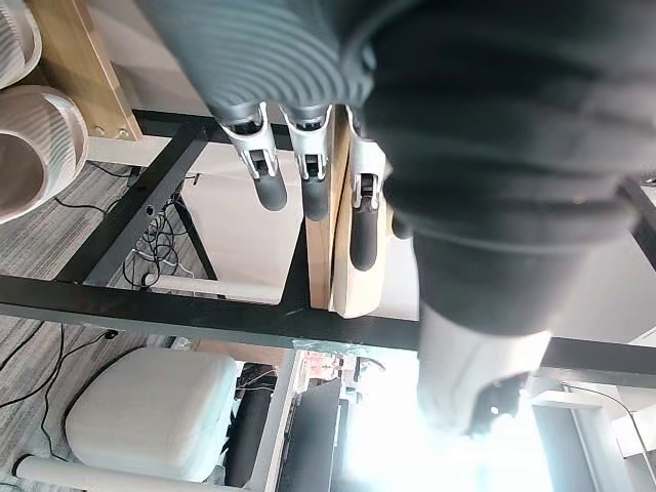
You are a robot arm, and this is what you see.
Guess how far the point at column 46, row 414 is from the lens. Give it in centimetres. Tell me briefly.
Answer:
Depth: 85 cm.
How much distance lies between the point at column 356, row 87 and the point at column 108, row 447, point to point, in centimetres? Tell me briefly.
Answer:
Approximately 115 cm.
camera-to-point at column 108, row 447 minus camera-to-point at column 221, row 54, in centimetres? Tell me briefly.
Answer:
By about 77 cm.
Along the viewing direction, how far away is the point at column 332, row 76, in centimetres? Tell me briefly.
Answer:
Estimated at 6 cm.
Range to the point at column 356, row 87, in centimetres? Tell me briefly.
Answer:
6 cm or so.
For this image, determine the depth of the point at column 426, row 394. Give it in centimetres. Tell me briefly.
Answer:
About 7 cm.
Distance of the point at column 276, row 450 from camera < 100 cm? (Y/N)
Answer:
Y
